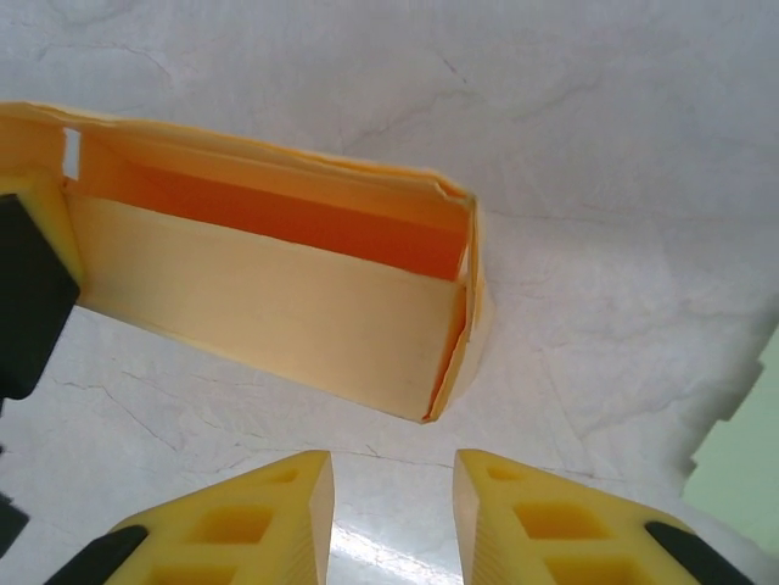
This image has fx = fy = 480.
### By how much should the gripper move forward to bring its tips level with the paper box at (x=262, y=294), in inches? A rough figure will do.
2

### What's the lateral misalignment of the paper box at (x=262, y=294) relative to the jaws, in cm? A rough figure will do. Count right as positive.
-4

